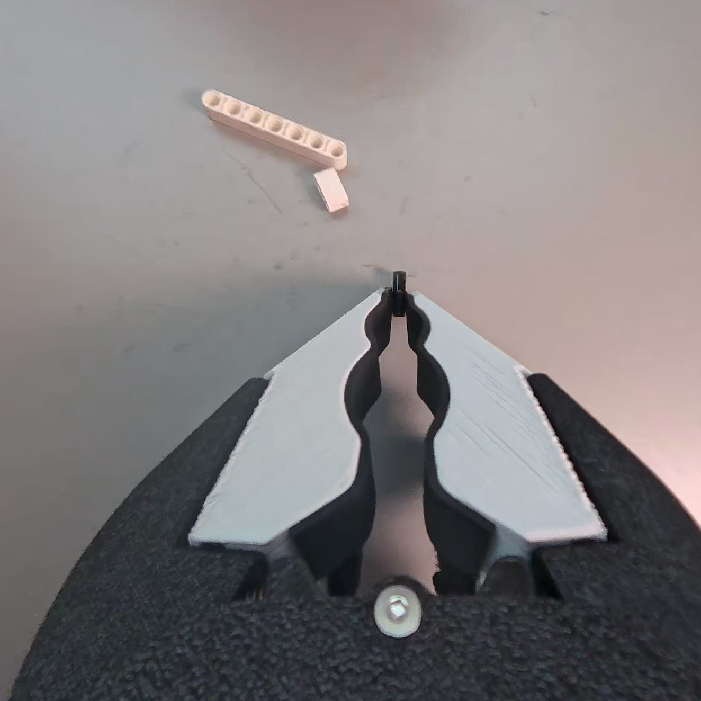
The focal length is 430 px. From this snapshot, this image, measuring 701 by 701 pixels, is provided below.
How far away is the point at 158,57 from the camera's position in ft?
0.560

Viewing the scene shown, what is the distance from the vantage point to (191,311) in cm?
15.8

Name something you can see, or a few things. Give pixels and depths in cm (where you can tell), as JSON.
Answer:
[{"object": "black pin", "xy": [397, 289]}, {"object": "white beam", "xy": [273, 127], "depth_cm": 16.3}, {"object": "table", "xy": [609, 158], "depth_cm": 16.2}]

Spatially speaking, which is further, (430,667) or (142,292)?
(142,292)

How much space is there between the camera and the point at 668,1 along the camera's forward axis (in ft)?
0.559

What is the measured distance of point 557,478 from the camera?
7.0cm

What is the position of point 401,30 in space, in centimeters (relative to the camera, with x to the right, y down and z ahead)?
(2.2, -13.3, 17.1)

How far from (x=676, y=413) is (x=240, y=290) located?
0.555 ft

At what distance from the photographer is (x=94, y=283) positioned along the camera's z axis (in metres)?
0.160

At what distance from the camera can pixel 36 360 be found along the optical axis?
157 millimetres

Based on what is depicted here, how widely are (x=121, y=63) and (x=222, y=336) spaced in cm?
11.3

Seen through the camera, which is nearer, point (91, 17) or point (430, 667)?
point (430, 667)

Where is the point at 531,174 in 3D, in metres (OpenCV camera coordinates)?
(0.074, -0.072, 0.162)

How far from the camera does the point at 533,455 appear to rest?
0.074 m

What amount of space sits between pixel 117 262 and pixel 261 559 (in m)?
0.133

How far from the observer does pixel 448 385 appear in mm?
92

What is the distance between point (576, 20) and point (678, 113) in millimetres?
60

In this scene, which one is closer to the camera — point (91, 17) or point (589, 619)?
point (589, 619)
